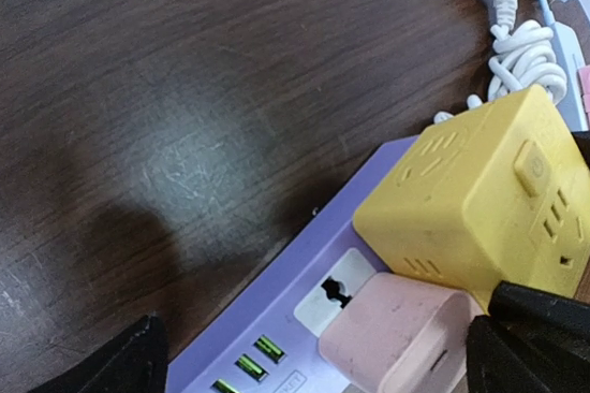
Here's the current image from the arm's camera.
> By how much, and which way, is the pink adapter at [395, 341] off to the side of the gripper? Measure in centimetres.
right 2.3
